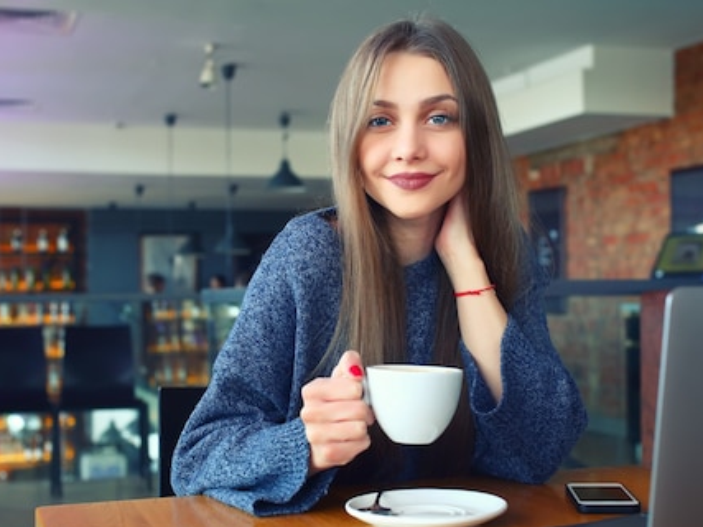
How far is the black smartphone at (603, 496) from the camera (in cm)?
115.8
